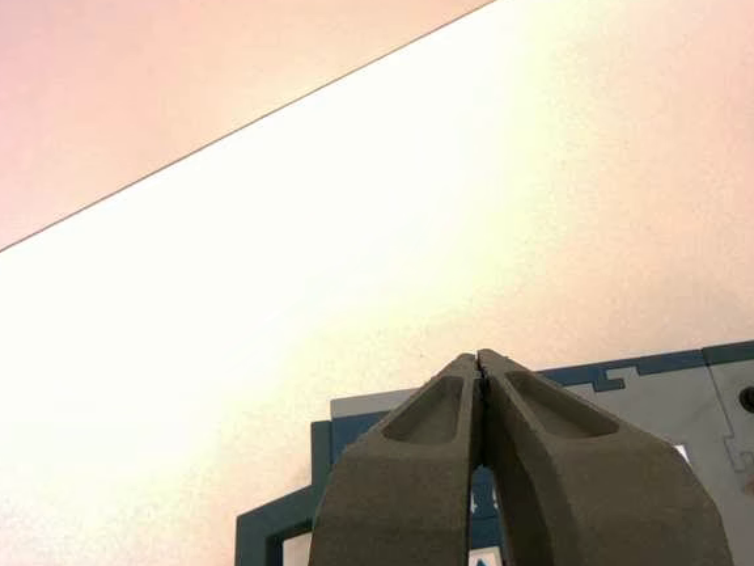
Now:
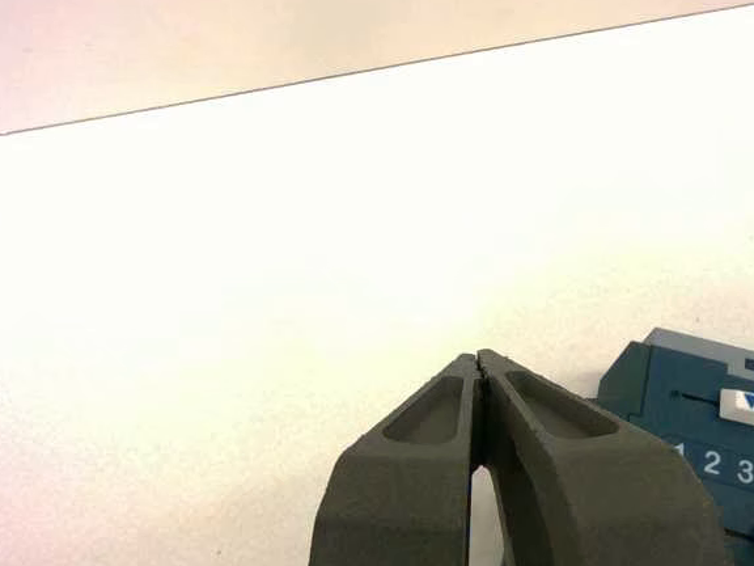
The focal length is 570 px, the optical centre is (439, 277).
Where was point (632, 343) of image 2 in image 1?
[314, 425]
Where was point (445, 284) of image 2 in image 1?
[177, 415]
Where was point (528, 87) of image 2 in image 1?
[217, 188]
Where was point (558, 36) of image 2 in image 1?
[234, 129]
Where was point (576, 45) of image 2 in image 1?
[254, 132]
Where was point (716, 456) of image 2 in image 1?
hidden
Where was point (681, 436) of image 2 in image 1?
hidden
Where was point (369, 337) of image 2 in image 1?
[110, 502]
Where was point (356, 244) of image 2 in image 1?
[76, 409]
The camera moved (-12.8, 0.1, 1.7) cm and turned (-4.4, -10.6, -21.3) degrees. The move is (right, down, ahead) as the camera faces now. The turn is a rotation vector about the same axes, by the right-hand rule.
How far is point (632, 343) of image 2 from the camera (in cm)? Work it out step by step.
In image 1: (314, 425)
Lens distortion: small
Without the rotation = (314, 425) rotated by (4.4, 10.6, 21.3) degrees = (385, 342)
Shift in x = 385 - 632 = -247 px
Pixels from centre = 385 - 439 = -54 px
Depth = (focal length · move right - pixels from centre · move ahead) / shift = (570 · (-12.8) - (-54) · 1.7) / (-247) = (-7296 - (-91.8)) / (-247) = -7204.2 / (-247) = 29.2 cm
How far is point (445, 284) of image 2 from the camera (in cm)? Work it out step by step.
In image 1: (177, 415)
Lens distortion: small
Without the rotation = (177, 415) rotated by (4.4, 10.6, 21.3) degrees = (274, 285)
Shift in x = 274 - 445 = -171 px
Pixels from centre = 274 - 439 = -165 px
Depth = (focal length · move right - pixels from centre · move ahead) / shift = (570 · (-12.8) - (-165) · 1.7) / (-171) = (-7296 - (-280.5)) / (-171) = -7015.5 / (-171) = 41.0 cm
